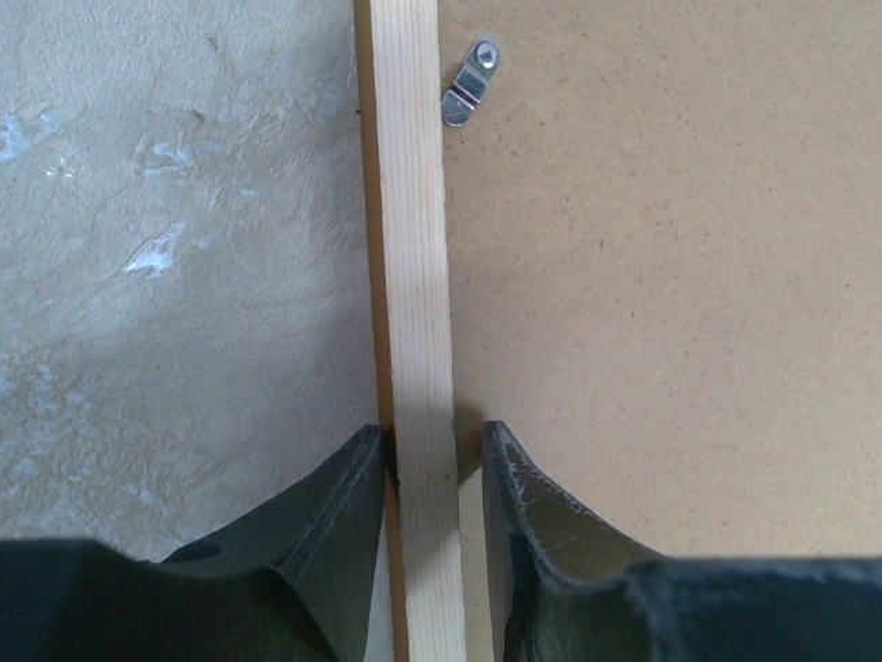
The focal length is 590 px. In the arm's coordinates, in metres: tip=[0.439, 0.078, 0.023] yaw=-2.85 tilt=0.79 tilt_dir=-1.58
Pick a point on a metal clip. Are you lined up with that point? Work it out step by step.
Metal clip: pixel (484, 58)
Going straight down, the gripper lands at: (435, 436)
Offset right in the picture ≈ 0.014 m
Offset up in the picture ≈ 0.094 m
Picture right, in the arm's axes = (cos(yaw), sin(yaw)) = (cos(-2.85), sin(-2.85)) = (-0.958, -0.287)
Picture up, in the arm's axes = (-sin(yaw), cos(yaw)) = (0.287, -0.958)
Move = offset right * picture right + offset up * picture up = 0.014 * (-0.958, -0.287) + 0.094 * (0.287, -0.958) = (0.014, -0.094) m
New position = tip + move = (0.439, 0.078) + (0.014, -0.094) = (0.453, -0.016) m
Length of the move = sqrt(0.014^2 + (-0.094)^2) = 0.095 m
Lined up (within 0.02 m)? 0.095 >= 0.02, so no
